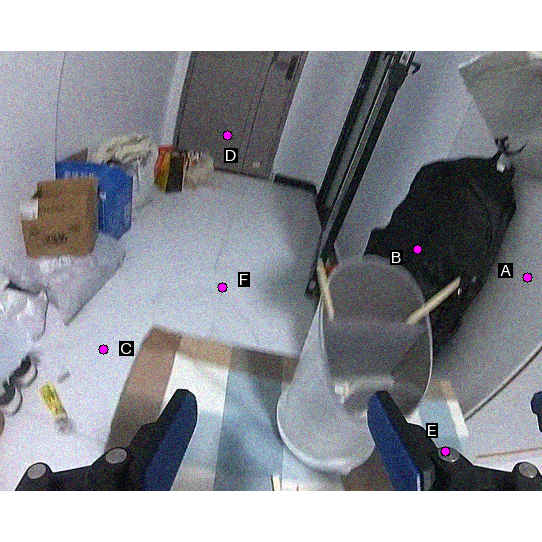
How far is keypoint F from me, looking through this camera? 1140 millimetres.
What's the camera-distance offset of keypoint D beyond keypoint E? 2201 millimetres.
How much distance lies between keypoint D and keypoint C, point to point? 2023 millimetres.
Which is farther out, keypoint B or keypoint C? Keypoint C.
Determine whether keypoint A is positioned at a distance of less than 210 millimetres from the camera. No.
